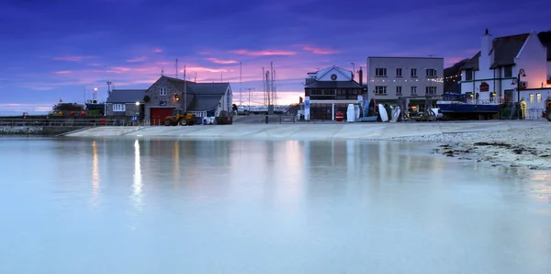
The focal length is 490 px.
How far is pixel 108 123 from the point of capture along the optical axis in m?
65.9

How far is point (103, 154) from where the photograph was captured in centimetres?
2527

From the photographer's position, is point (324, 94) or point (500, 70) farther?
point (324, 94)

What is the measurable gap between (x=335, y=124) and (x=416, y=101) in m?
27.9

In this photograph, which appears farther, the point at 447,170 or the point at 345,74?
the point at 345,74

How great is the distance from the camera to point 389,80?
74.7m

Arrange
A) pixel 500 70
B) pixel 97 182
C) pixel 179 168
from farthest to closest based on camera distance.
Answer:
pixel 500 70 → pixel 179 168 → pixel 97 182

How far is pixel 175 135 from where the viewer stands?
4725 cm

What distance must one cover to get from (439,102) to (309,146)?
26850 millimetres

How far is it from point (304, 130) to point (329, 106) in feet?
102

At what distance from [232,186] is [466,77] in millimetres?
61489

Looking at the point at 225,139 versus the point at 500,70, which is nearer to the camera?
the point at 225,139

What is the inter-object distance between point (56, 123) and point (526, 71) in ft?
203

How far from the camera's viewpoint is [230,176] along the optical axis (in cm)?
1520

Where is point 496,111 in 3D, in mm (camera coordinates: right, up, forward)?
(23174, 2650, 51188)

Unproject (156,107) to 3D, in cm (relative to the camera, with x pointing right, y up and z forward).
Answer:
(-1892, 475, 7762)

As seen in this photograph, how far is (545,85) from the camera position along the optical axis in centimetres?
5997

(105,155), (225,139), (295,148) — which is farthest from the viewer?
(225,139)

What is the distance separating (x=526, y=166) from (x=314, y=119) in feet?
195

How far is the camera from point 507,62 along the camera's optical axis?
6003 cm

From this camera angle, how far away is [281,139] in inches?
1554

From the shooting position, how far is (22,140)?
1740 inches

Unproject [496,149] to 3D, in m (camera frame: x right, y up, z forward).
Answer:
(10.53, -0.59, 23.25)
